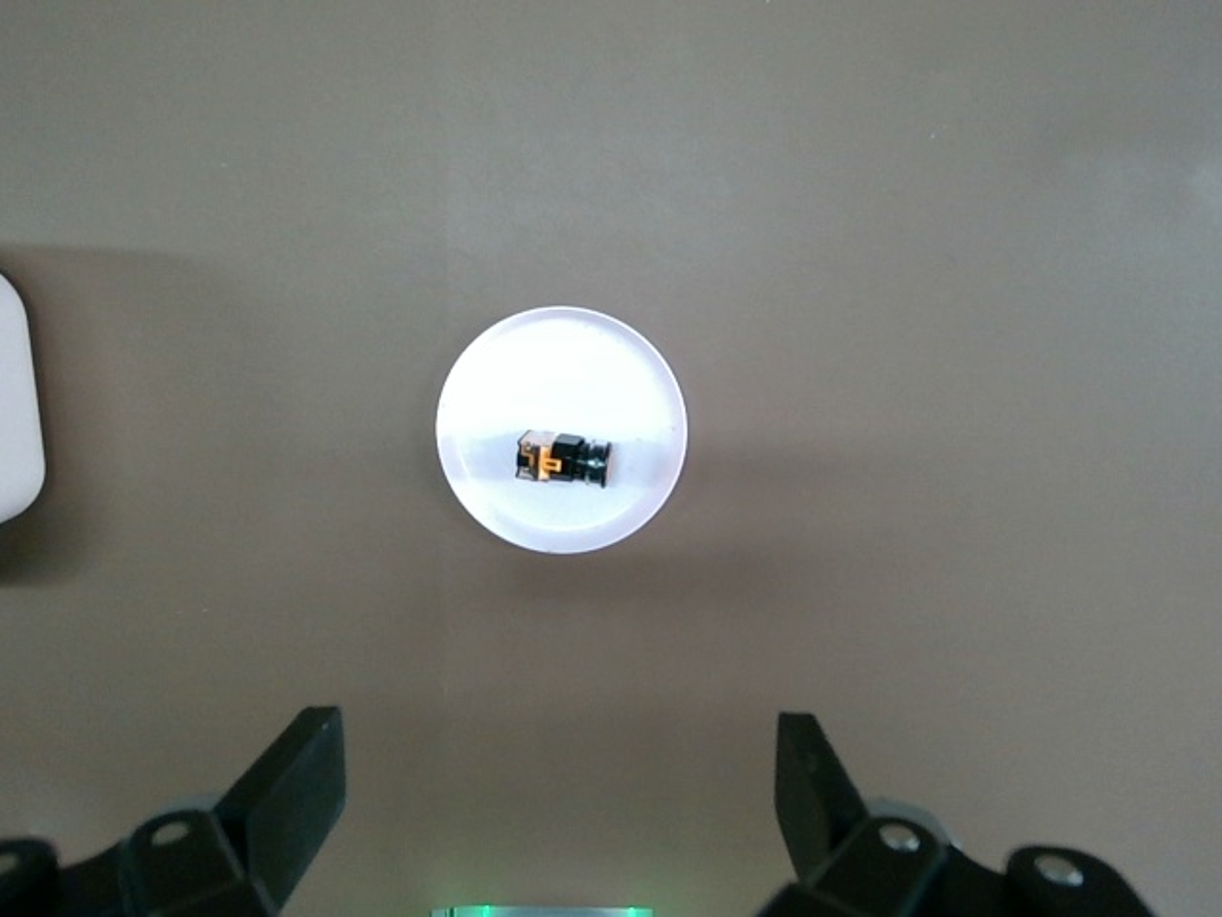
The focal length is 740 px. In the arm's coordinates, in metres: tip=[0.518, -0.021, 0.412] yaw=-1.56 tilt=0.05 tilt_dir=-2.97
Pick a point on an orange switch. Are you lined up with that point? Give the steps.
Orange switch: at (560, 459)
Spot straight below the gripper: (590, 459)
Gap right in the image: about -0.022 m
Gap up in the image: about 0.001 m
Image right, in the arm's axes = (cos(yaw), sin(yaw)) = (cos(-1.56), sin(-1.56)) = (0.011, -1.000)
Image up, in the arm's axes = (-sin(yaw), cos(yaw)) = (1.000, 0.011)
Move = gap right * image right + gap up * image up = -0.022 * (0.011, -1.000) + 0.001 * (1.000, 0.011) = (0.001, 0.022) m
New position = tip + move = (0.518, -0.021) + (0.001, 0.022) = (0.519, 0.001) m
Length of the move = sqrt(0.001^2 + 0.022^2) = 0.022 m
Lined up (within 0.02 m)? 0.022 >= 0.02, so no
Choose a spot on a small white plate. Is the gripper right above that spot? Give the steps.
Small white plate: at (573, 373)
Spot straight below the gripper: (590, 459)
Gap right in the image: about -0.012 m
Gap up in the image: about 0.060 m
Image right, in the arm's axes = (cos(yaw), sin(yaw)) = (cos(-1.56), sin(-1.56)) = (0.011, -1.000)
Image up, in the arm's axes = (-sin(yaw), cos(yaw)) = (1.000, 0.011)
Move = gap right * image right + gap up * image up = -0.012 * (0.011, -1.000) + 0.060 * (1.000, 0.011) = (0.060, 0.013) m
New position = tip + move = (0.518, -0.021) + (0.060, 0.013) = (0.578, -0.008) m
Length of the move = sqrt(0.060^2 + 0.013^2) = 0.061 m
Lined up (within 0.02 m)? 0.061 >= 0.02, so no
